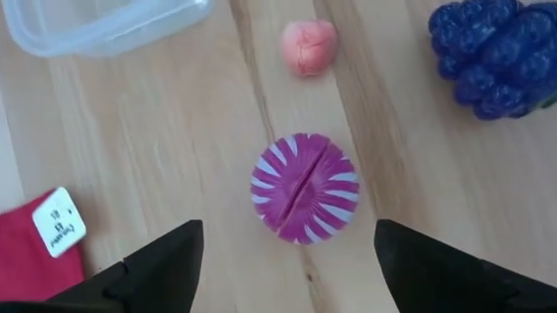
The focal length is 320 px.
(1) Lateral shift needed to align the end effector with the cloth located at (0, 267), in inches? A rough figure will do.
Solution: left by 8 in
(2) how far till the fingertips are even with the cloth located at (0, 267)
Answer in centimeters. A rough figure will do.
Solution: 10 cm
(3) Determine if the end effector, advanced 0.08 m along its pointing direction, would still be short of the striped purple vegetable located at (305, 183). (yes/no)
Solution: no
